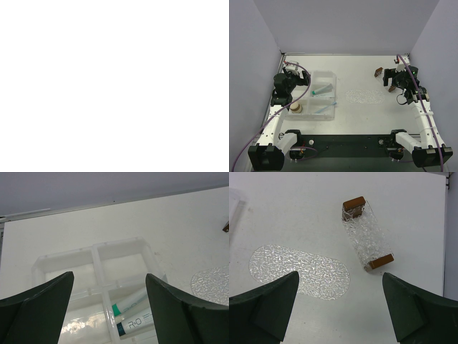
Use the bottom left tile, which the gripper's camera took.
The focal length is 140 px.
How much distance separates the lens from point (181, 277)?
1.403 ft

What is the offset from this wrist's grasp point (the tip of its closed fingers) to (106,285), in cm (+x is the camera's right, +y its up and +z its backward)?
(-1.1, -4.2, -17.2)

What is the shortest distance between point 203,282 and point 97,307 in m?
0.33

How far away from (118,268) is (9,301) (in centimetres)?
36.5

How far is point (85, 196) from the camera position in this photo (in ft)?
1.78

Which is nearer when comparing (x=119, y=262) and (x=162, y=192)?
(x=119, y=262)

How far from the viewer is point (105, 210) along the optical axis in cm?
55.1

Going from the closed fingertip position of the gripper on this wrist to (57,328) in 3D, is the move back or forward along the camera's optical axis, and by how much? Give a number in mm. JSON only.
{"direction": "back", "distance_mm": 37}

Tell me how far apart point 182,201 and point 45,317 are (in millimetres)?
673

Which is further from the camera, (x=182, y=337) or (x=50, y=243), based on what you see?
(x=50, y=243)

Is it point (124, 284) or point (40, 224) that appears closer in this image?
point (124, 284)

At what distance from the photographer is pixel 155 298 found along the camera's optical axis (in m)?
0.12

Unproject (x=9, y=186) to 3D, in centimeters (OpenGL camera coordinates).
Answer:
(-33.1, 23.1, -44.1)

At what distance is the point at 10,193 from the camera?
460 millimetres

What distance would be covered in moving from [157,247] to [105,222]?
0.21 meters

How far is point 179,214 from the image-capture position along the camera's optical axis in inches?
21.99

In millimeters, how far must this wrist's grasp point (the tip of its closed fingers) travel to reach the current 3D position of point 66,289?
44

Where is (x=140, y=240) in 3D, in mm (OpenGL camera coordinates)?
(77, 54, -401)

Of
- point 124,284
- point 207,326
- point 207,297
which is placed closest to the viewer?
point 207,326

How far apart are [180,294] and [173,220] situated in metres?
0.52

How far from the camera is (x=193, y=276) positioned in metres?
0.43

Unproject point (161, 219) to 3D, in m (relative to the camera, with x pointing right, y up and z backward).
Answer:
(0.186, 0.153, -0.540)

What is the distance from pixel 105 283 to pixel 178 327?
25.6 cm

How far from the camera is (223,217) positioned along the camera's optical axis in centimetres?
56.1

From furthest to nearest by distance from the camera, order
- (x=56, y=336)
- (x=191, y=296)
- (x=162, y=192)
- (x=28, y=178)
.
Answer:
(x=162, y=192) > (x=28, y=178) > (x=56, y=336) > (x=191, y=296)

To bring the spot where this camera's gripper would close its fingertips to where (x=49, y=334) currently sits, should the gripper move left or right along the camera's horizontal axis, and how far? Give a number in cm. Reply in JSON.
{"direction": "left", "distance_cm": 4.0}

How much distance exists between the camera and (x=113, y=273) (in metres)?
0.42
